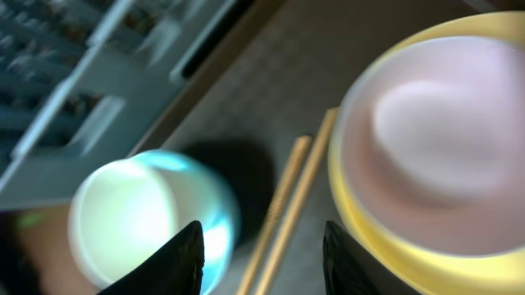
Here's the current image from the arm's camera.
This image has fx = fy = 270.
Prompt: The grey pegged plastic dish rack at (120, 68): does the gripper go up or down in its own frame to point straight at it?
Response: up

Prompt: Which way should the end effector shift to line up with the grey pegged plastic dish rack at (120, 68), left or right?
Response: left

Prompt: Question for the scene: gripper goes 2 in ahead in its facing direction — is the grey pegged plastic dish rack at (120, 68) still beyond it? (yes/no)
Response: yes

